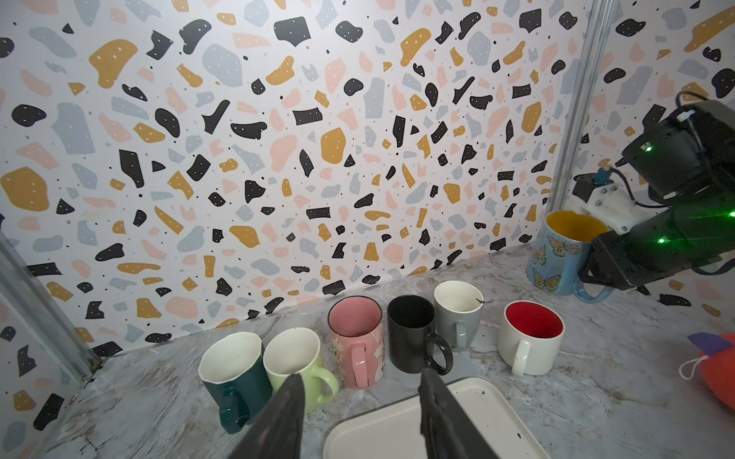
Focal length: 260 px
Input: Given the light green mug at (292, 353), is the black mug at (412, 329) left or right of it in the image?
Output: Right.
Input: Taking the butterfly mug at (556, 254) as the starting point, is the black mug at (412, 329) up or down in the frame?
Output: Down.
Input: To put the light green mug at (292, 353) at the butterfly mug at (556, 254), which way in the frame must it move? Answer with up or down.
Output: Up.
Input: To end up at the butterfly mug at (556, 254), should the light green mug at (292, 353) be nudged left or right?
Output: Right.
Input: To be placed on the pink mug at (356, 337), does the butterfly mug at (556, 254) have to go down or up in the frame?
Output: Down.
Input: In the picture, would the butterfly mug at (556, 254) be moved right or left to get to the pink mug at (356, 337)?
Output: Left.
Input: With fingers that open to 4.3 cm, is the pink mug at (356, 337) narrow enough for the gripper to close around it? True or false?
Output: False.
